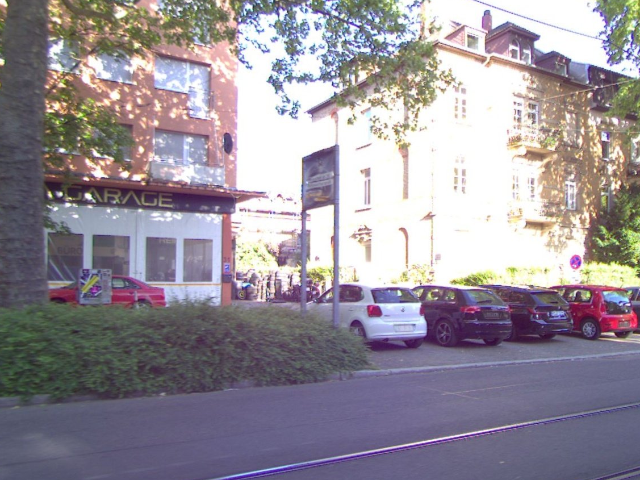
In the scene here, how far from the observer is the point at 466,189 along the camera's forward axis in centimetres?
3018

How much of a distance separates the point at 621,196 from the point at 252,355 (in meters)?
31.0

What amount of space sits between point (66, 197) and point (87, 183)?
882mm

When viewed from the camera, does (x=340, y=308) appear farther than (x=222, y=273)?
No

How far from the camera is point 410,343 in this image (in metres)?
12.3

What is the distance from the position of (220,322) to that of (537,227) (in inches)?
1085

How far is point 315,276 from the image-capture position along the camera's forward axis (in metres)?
32.9

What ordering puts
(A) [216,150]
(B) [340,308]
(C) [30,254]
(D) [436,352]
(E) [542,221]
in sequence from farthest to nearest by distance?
(E) [542,221], (A) [216,150], (B) [340,308], (D) [436,352], (C) [30,254]

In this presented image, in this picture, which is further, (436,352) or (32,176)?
(436,352)

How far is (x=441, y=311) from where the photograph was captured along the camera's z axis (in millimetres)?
13336

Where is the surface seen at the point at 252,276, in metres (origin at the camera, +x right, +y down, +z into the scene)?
(-4.52, 2.38, 37.34)

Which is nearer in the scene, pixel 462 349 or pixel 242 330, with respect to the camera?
pixel 242 330

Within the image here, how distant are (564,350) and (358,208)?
22816 mm

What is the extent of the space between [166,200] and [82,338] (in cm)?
1477

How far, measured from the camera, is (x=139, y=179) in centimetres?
2060

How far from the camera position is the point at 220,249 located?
75.5ft

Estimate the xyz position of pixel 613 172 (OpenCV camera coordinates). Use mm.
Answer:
(19361, -4239, 36946)

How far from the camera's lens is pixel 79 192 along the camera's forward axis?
20.3m

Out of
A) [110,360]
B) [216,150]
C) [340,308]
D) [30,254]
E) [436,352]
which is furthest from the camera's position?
[216,150]

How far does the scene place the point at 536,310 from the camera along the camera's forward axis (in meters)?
14.4

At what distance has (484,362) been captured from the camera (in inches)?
418

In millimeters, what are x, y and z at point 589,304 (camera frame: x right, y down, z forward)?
(7561, 1744, 15525)

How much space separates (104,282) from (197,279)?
5.78 m
